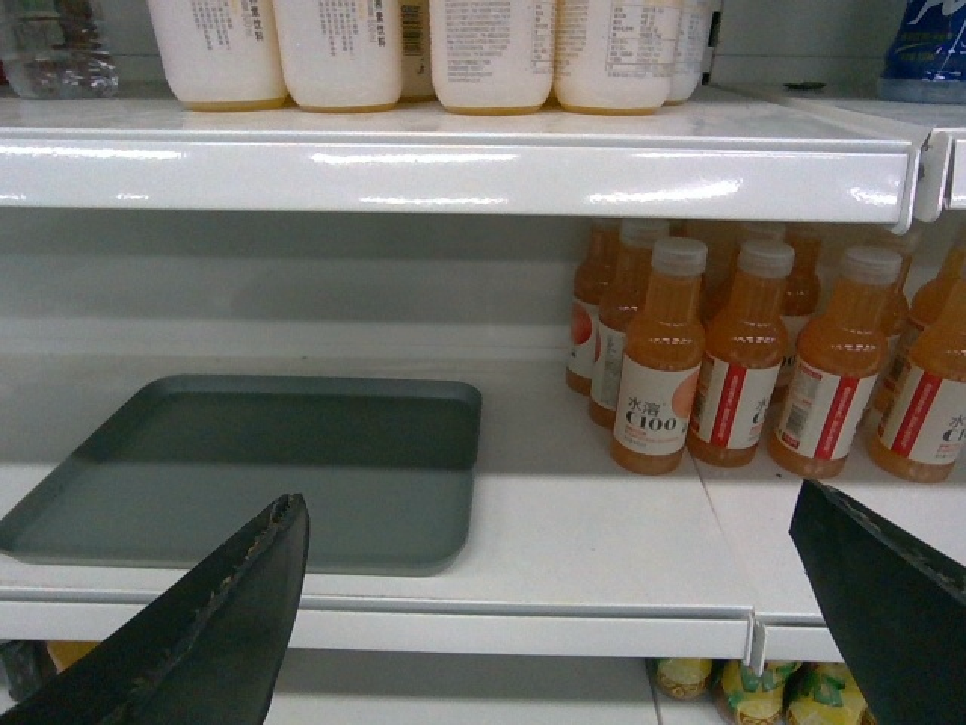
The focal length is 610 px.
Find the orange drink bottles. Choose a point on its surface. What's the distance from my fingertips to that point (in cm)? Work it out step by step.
Where the fingertips would meet: pixel (550, 510), depth ≈ 10.1 cm
Orange drink bottles: pixel (740, 370), depth ≈ 48.2 cm
Ahead = object depth - fingertip depth = 48.2 - 10.1 = 38.1 cm
Right of the fingertips ≈ 18.5 cm
Down from the fingertips ≈ -2.5 cm
Straight-line distance = sqrt(ahead^2 + right^2 + down^2) = sqrt(38.1^2 + 18.5^2 + (-2.5)^2) = 42.4 cm
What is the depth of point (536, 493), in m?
0.495
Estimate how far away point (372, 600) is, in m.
0.397
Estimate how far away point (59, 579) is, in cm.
41.3
